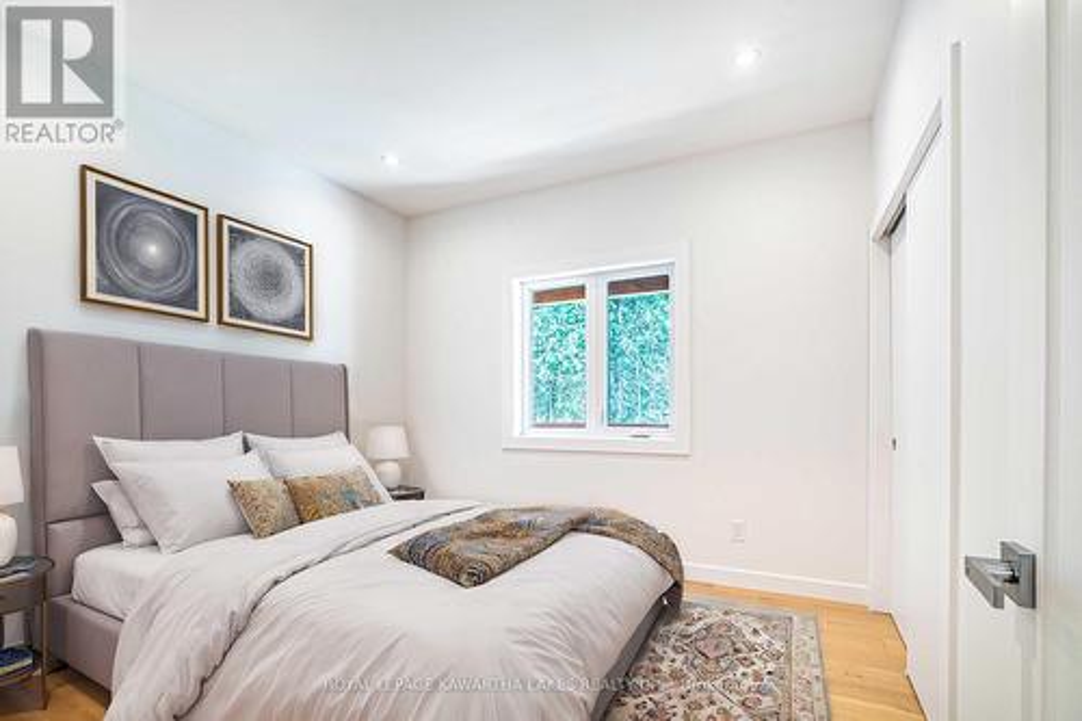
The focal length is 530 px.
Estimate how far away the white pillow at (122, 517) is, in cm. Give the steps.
Edge pixels: (102, 480), (142, 547)
Physical size: about 34.2 cm
Size in the image = sqrt((142 - 102)^2 + (547 - 480)^2) = 78 px
Distance = focal length * physical size / size in the image = 530 * 34.2 / 78 = 232.4 cm
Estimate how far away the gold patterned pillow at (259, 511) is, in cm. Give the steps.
Edge pixels: (251, 478), (273, 535)
Physical size: about 26.9 cm
Size in the image = sqrt((273 - 251)^2 + (535 - 478)^2) = 61 px
Distance = focal length * physical size / size in the image = 530 * 26.9 / 61 = 233.7 cm
